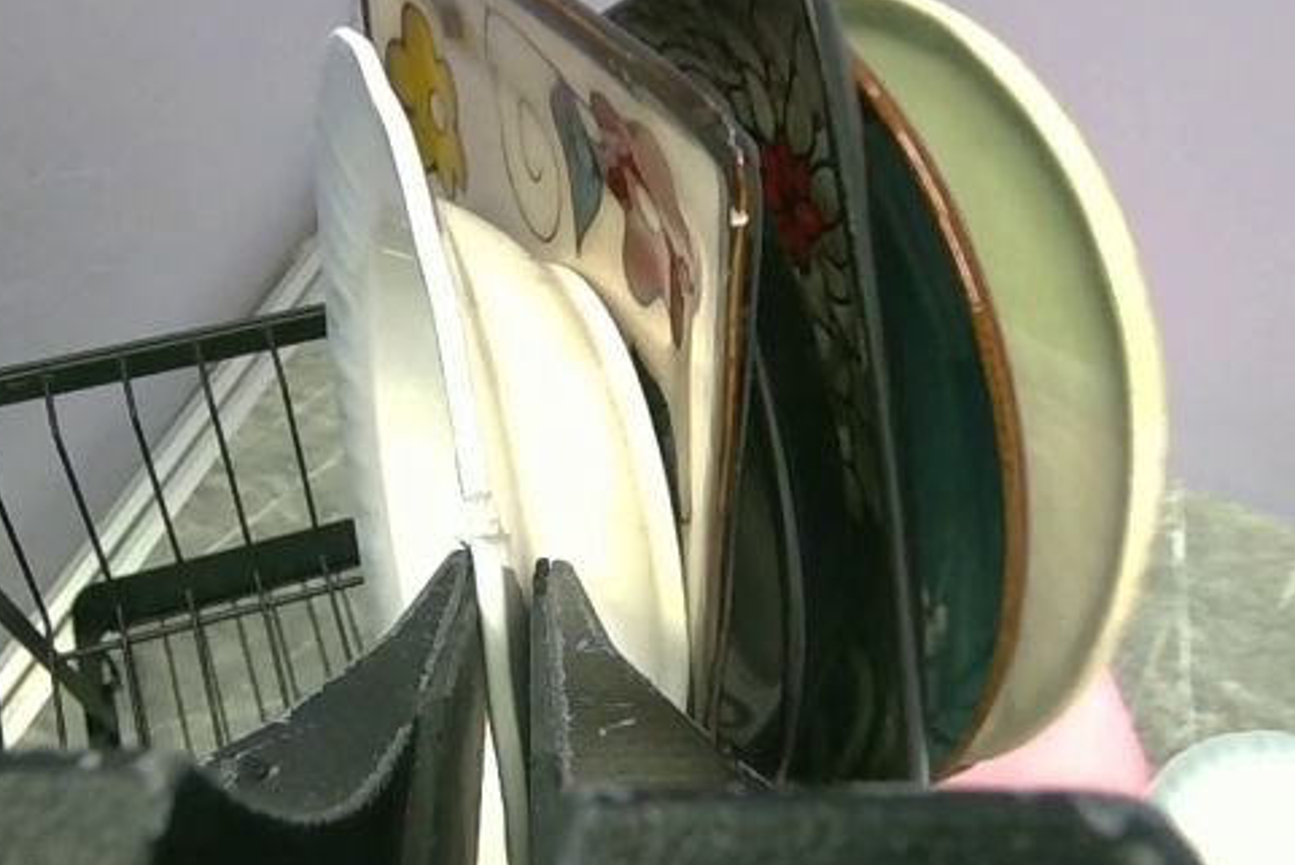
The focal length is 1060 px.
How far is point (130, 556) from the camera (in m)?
0.564
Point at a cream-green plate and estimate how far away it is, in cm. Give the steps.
Location: (1037, 206)
Opposite edges: (970, 19), (1084, 683)
Span in pixels = √((1084 - 970)² + (683 - 19)²) = 674 px
Actual span ≈ 14.4 cm
Depth = focal length · actual span / span in pixels = 1060 · 14.4 / 674 = 22.6 cm
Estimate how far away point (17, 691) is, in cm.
52.3
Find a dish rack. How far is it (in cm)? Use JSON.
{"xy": [181, 634], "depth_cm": 52.4}
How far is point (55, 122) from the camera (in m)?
0.433
